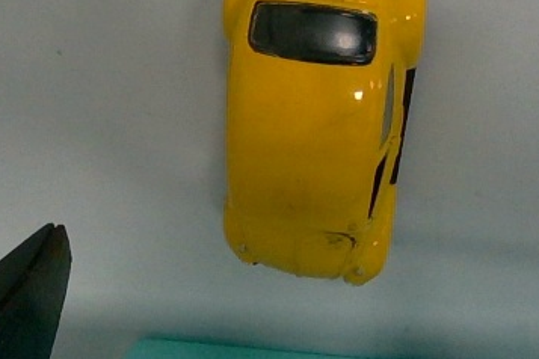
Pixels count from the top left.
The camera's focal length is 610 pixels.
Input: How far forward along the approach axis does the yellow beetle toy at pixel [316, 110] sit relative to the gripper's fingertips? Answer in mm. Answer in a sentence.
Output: The yellow beetle toy at pixel [316, 110] is 29 mm ahead.
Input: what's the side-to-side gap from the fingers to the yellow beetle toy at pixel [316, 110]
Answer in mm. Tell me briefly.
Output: From here, 5 mm to the right.
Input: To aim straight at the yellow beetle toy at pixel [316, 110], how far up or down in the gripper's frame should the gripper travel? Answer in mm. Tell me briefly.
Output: Roughly 6 mm up.
